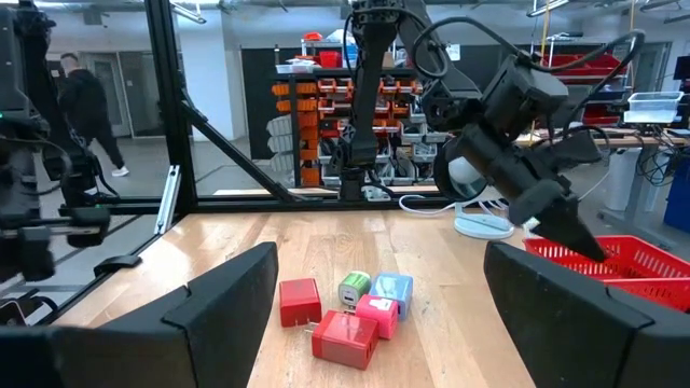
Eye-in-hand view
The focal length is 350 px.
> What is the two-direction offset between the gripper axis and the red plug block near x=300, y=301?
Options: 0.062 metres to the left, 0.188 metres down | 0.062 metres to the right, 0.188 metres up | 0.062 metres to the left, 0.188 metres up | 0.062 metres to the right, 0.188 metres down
0.062 metres to the left, 0.188 metres down
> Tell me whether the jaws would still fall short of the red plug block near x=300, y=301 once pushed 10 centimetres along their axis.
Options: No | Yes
Yes
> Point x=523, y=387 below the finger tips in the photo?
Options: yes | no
yes
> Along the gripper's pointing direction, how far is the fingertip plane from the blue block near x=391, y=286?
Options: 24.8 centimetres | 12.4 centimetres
24.8 centimetres
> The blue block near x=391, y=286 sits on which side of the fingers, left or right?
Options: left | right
right
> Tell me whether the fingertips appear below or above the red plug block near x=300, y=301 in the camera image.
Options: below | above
above
